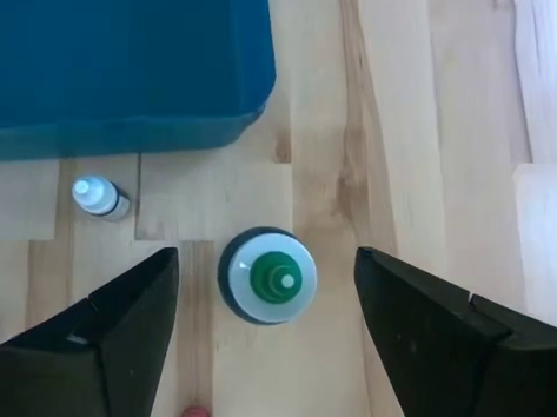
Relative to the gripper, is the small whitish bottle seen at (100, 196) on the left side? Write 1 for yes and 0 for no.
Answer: 1
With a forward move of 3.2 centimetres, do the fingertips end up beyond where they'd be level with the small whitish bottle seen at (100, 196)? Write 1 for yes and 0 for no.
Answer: 0
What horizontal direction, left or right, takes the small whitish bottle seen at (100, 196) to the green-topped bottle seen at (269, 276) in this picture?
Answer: right
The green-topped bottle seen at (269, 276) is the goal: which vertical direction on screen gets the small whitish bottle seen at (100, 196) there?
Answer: down
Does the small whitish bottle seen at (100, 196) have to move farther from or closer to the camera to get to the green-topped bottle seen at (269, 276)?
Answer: closer
